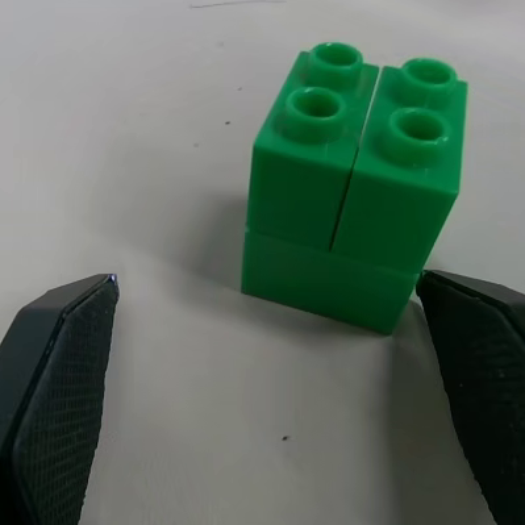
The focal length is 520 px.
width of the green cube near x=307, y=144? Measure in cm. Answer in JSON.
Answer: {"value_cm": 1.6}
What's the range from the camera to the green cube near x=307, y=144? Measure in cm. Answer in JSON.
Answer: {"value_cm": 8.4}
